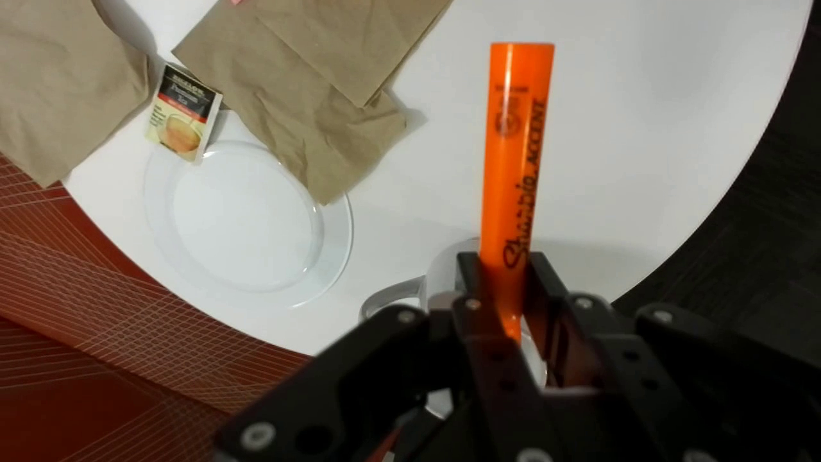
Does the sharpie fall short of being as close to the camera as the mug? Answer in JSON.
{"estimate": "no"}

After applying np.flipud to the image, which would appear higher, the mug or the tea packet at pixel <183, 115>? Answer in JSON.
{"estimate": "the mug"}

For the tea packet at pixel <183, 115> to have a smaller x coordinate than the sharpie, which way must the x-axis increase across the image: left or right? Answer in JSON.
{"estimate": "right"}

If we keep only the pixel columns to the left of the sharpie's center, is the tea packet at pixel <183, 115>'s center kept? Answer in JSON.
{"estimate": "yes"}

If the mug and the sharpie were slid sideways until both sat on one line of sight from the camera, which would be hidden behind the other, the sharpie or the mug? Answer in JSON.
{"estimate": "the mug"}

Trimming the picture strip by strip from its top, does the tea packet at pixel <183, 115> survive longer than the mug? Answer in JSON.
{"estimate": "no"}

